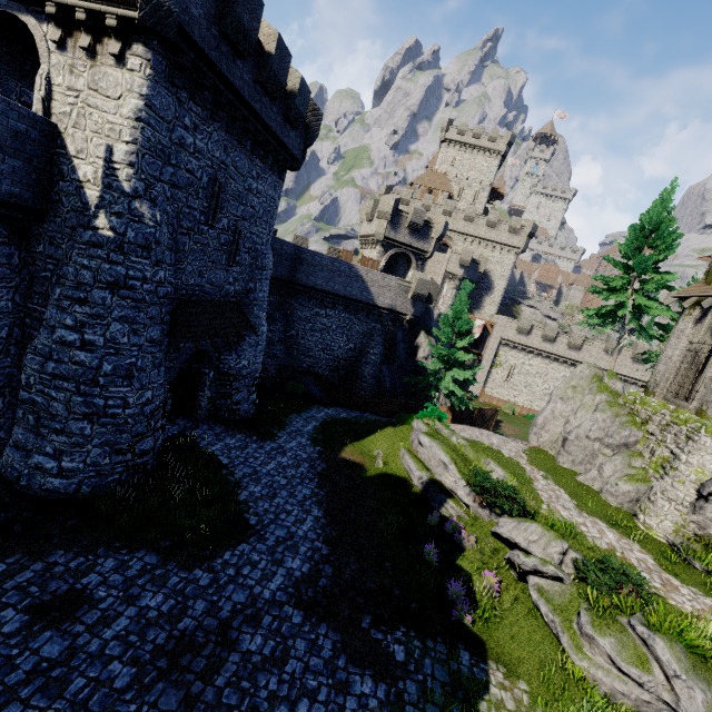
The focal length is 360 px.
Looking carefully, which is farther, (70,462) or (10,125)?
(70,462)

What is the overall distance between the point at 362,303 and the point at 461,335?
8.17 metres

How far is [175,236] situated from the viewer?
12.8 m

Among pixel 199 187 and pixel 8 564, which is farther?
pixel 199 187

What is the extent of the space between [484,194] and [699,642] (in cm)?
6180

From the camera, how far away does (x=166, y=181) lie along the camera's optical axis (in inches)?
460

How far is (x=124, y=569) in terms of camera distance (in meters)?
9.58

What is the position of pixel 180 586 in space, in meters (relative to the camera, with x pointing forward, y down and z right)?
(9.56, 6.20, -4.71)

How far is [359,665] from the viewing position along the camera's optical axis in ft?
28.1

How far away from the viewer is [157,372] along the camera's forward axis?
12742 mm

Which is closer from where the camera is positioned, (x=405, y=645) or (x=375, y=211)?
(x=405, y=645)

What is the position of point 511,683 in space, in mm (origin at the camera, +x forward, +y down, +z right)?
(9164, 8434, 3995)

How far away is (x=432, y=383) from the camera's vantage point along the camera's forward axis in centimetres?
2986

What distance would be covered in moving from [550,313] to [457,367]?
6240 centimetres

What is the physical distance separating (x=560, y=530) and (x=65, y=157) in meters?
21.2

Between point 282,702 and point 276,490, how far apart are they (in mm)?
7625

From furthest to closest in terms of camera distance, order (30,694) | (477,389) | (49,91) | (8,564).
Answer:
(477,389), (49,91), (8,564), (30,694)

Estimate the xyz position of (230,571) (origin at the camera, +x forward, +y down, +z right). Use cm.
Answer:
(1043, 631, -367)

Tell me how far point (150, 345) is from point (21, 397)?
4.04 metres

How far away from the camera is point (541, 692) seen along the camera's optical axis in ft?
29.7

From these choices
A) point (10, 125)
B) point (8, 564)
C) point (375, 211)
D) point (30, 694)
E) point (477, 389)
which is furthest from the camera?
point (477, 389)

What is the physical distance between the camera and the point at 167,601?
909 centimetres

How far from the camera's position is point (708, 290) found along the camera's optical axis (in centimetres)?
1778
